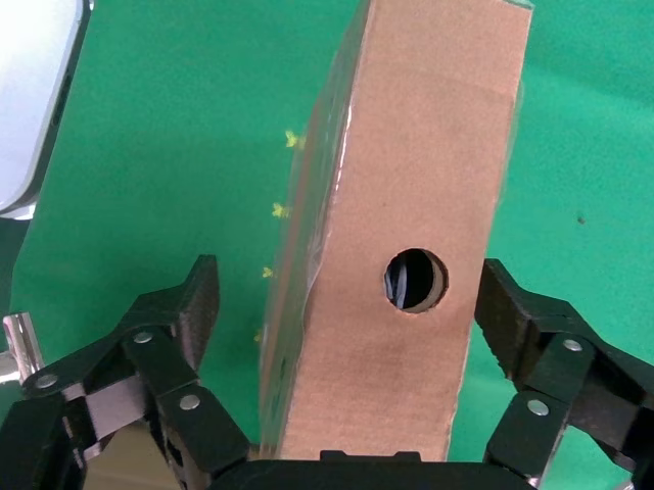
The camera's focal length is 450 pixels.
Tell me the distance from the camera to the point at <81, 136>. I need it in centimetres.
~37.2 cm.
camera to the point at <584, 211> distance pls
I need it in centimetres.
~41.6 cm.
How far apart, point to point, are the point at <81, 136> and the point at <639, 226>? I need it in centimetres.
~51.2 cm.
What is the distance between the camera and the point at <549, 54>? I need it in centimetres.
~42.4 cm.
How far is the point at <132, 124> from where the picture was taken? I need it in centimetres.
~37.5 cm.
